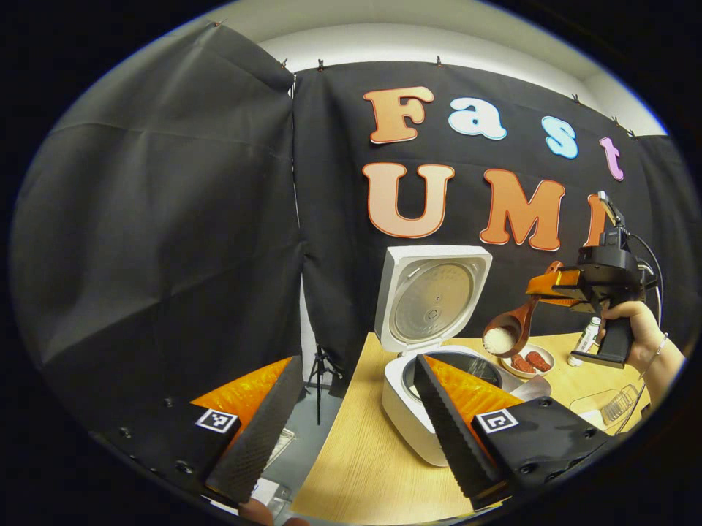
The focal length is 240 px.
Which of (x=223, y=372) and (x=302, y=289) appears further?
(x=302, y=289)

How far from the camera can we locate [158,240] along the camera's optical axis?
14.44 inches

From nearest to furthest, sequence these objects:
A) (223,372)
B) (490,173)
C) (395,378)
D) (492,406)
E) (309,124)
(492,406) → (395,378) → (223,372) → (490,173) → (309,124)

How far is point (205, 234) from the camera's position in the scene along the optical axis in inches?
19.53

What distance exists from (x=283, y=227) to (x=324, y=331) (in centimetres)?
58.4

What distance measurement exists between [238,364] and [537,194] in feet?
4.05

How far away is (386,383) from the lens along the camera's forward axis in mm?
398

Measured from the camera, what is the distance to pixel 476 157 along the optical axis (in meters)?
0.69

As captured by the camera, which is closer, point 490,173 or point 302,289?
point 490,173

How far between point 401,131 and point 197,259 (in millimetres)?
833

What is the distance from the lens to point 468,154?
2.285 ft

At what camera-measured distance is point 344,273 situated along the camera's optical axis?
100.3cm

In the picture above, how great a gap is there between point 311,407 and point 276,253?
108.5 cm

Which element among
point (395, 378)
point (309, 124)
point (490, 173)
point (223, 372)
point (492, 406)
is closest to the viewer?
point (492, 406)

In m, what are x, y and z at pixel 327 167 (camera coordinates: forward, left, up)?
(0.869, 0.095, 0.437)

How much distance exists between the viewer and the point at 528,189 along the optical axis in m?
0.65

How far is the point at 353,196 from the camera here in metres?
0.89

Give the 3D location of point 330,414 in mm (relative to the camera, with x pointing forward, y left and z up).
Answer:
(1098, 131, -1009)

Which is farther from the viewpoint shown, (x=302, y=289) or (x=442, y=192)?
(x=302, y=289)

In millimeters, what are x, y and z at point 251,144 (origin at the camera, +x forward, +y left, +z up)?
(612, 321, 433)

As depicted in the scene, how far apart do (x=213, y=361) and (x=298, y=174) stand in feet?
2.69

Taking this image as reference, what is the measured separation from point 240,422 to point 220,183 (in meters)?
0.63

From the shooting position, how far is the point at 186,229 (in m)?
0.44
